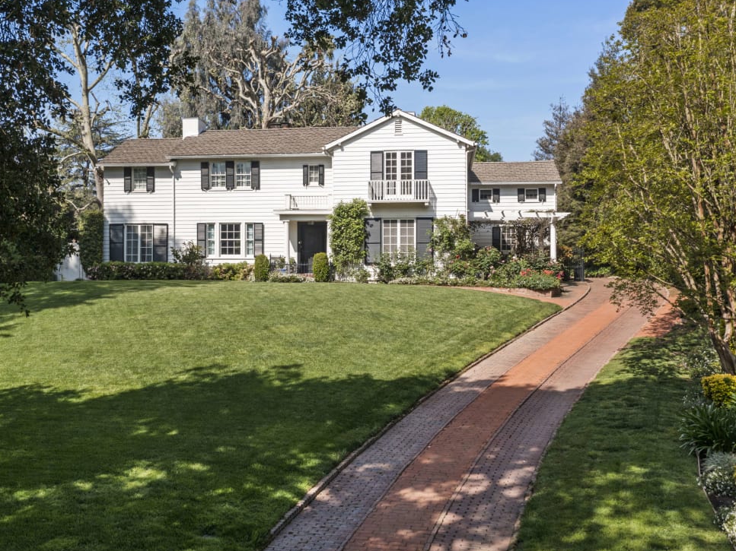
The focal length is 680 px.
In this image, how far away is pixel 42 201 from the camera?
8399 millimetres

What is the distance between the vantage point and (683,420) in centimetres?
1199

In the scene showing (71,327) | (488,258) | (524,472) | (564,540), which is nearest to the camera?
(564,540)

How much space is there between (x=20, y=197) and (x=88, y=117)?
33.3 m

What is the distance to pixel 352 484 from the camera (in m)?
10.0

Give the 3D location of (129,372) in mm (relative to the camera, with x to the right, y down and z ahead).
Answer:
(-5536, 2255, 15477)

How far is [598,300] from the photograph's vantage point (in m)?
30.2

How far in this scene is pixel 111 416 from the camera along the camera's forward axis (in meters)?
12.4

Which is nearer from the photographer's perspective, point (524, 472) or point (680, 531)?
point (680, 531)

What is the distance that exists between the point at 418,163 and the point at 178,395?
21240mm

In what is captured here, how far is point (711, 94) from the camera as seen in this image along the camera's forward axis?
13.9 m

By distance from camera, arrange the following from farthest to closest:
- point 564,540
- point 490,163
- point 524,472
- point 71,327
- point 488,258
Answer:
point 490,163 → point 488,258 → point 71,327 → point 524,472 → point 564,540

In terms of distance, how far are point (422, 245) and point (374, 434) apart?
20.9 meters

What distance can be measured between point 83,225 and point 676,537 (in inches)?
1241

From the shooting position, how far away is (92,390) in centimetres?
1415

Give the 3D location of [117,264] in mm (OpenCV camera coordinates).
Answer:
(-12356, -564, 32863)

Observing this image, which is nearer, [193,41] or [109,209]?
[109,209]

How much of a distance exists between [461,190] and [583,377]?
16.6 m

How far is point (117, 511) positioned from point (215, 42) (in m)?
46.3

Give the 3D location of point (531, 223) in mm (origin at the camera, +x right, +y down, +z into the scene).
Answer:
(8078, -2613, 34178)

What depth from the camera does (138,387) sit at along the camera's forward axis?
14.4m

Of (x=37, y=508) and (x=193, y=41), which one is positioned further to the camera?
(x=193, y=41)

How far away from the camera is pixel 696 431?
1122 centimetres
